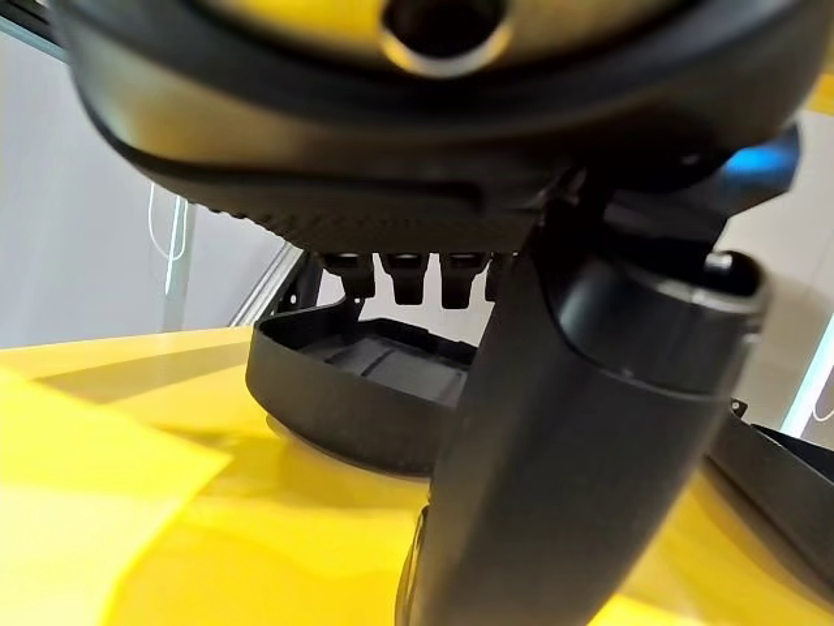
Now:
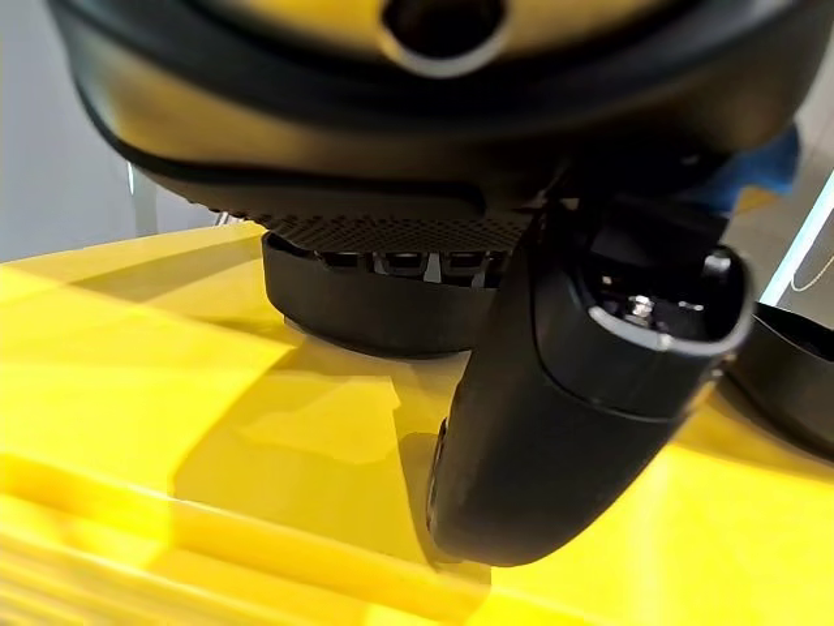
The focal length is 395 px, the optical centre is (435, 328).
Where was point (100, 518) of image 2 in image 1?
out of view
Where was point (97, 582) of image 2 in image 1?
out of view
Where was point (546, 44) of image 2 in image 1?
on the gripper
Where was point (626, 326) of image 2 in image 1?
moved
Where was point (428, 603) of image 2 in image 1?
out of view
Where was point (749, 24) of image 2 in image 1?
on the gripper
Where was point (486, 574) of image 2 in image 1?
out of view
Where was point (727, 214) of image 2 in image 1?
on the gripper
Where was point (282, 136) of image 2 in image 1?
on the gripper
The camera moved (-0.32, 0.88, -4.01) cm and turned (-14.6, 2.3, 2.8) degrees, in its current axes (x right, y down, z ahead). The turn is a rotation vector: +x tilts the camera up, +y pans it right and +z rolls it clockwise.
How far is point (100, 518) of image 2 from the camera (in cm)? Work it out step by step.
In image 1: out of view, so can't triangulate
Estimated depth ≈ 11.2 cm
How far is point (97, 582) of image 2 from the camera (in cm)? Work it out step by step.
In image 1: out of view, so can't triangulate
Estimated depth ≈ 10.1 cm
